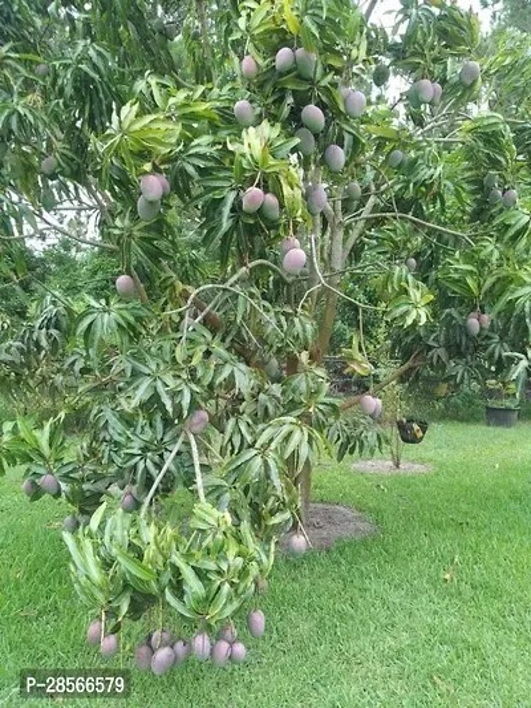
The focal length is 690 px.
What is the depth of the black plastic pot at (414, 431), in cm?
480.5
